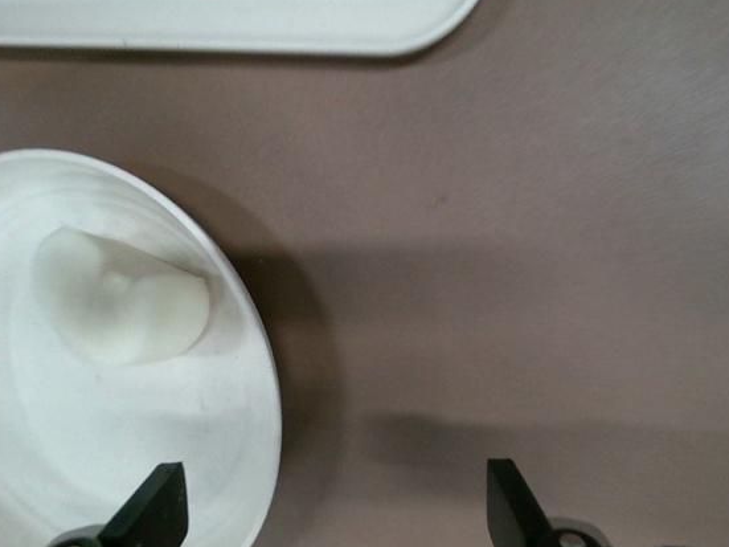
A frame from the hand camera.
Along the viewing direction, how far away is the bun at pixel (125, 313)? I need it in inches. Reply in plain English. From where the picture was taken, the bun at pixel (125, 313) is about 7.5 in away.
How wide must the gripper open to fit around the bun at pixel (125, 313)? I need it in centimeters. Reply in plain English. Width-wise, the bun at pixel (125, 313) comes in at 4.5 cm.
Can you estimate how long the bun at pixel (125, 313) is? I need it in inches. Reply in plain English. The maximum extent of the bun at pixel (125, 313) is roughly 2.8 in.
